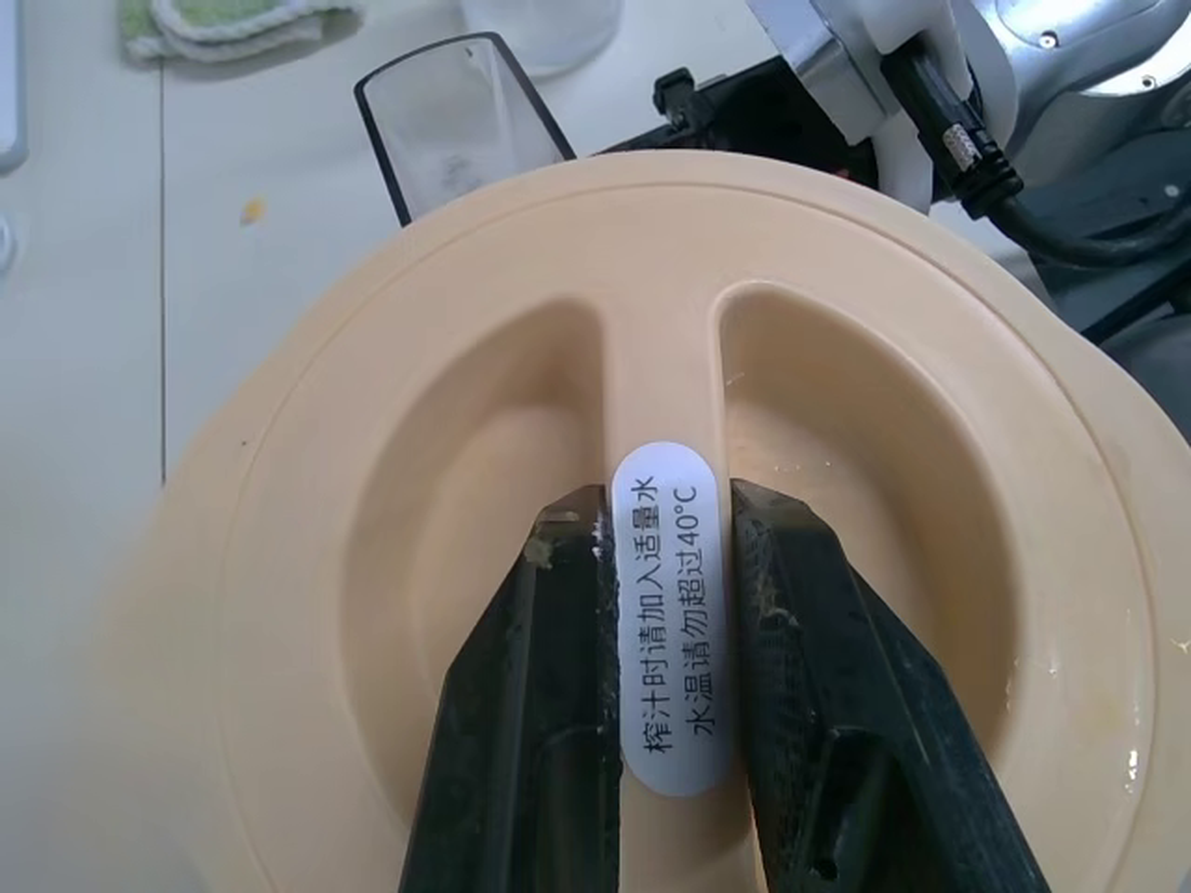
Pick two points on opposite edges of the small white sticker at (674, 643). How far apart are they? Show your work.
Real size ≈ 4.1 cm
Edge pixels: (668, 443), (680, 794)
Size in pixels = √((680 − 668)² + (794 − 443)²) = 351 px
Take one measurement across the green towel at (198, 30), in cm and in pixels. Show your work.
Real size ≈ 11.0 cm
Edge pixels: (121, 30), (322, 30)
Size in pixels = 322 − 121 = 201 px
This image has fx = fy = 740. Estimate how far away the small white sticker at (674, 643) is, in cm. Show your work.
Distance from the camera = focal length × real size / size in pixels = 740 × 4.1 / 351 = 8.6 cm
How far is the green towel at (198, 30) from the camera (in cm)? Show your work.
Distance from the camera = focal length × real size / size in pixels = 740 × 11.0 / 201 = 40.5 cm
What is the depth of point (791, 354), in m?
0.11
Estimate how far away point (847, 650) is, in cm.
6.5
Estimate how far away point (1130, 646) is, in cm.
8.7
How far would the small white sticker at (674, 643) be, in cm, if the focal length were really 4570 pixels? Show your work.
Distance from the camera = focal length × real size / size in pixels = 4570 × 4.1 / 351 = 53.4 cm
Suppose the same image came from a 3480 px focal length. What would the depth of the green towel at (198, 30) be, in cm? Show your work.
Distance from the camera = focal length × real size / size in pixels = 3480 × 11.0 / 201 = 190.4 cm
